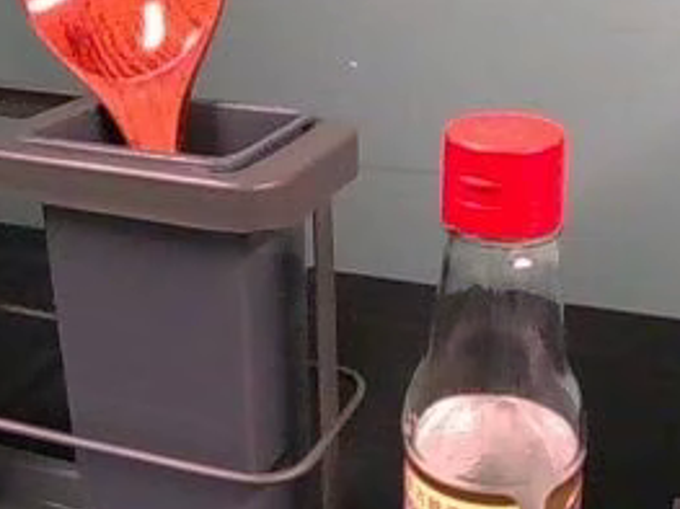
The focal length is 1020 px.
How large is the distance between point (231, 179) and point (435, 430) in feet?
0.261

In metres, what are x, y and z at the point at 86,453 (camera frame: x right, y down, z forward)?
(-0.070, 0.055, 0.294)

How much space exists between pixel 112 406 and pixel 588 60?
0.584 metres

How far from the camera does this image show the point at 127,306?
269 mm

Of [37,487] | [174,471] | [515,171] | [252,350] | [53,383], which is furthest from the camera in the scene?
[53,383]

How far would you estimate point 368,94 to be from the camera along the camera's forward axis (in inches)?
33.50

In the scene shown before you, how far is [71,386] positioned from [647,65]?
23.29 inches

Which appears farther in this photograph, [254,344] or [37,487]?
[37,487]

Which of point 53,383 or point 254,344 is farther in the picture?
point 53,383

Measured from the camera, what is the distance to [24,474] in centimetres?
38.2

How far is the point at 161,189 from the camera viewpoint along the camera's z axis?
0.238 metres

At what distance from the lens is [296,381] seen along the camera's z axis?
10.89 inches

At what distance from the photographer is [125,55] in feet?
0.927

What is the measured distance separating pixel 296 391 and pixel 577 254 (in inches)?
23.74

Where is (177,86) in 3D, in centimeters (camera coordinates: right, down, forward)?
(-4.4, -4.6, 27.9)

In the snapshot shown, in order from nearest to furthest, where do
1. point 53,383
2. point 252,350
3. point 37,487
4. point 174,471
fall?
point 252,350 < point 174,471 < point 37,487 < point 53,383

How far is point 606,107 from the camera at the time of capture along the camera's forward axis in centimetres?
78.4

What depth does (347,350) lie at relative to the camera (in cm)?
49.2

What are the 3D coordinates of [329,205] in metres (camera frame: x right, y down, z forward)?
(-0.002, -0.013, 0.261)

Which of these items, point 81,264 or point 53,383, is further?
point 53,383

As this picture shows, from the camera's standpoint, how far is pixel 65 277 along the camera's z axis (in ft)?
0.899

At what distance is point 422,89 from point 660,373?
1.384 feet

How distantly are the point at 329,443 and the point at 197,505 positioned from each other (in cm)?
4.0
